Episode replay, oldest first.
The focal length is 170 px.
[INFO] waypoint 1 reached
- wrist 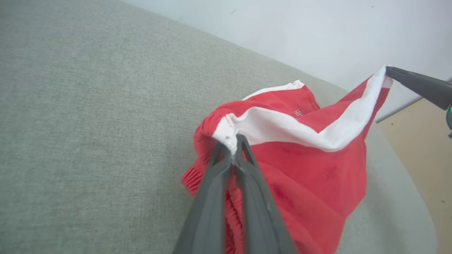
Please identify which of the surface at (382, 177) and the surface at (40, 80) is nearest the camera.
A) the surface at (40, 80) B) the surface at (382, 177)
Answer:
A) the surface at (40, 80)
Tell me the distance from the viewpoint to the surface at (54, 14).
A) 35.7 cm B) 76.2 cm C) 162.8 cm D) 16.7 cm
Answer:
D) 16.7 cm
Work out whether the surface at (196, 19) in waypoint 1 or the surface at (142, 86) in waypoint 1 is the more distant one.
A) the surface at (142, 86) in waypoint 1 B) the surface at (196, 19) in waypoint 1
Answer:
B) the surface at (196, 19) in waypoint 1
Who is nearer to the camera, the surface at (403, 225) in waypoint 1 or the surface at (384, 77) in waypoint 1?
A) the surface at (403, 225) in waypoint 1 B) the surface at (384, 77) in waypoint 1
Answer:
B) the surface at (384, 77) in waypoint 1
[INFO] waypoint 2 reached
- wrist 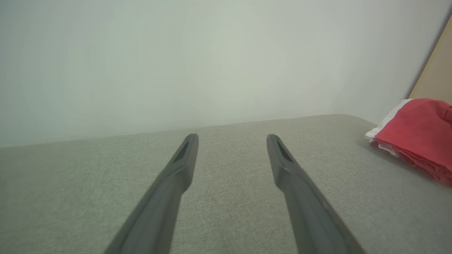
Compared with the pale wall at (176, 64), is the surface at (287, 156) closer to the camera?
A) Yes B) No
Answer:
A) Yes
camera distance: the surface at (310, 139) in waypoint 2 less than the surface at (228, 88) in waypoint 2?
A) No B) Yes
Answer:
B) Yes
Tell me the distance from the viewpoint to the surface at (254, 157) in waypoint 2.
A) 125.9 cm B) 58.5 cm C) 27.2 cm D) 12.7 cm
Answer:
C) 27.2 cm
